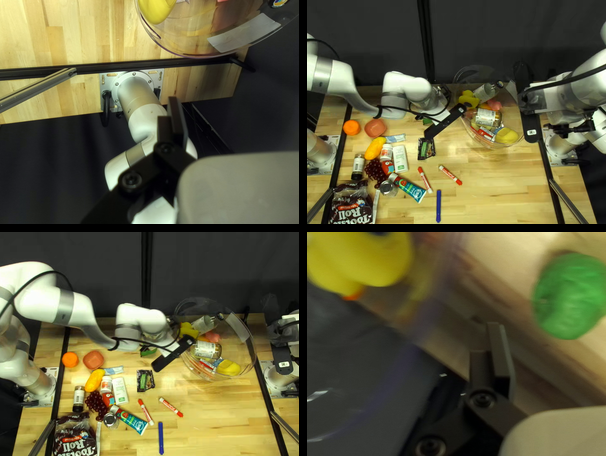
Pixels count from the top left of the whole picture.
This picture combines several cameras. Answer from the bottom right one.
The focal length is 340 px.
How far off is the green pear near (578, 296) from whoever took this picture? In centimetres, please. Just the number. 26.1
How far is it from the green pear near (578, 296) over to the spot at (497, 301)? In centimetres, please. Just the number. 11.6
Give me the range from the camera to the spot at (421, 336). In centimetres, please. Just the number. 43.4
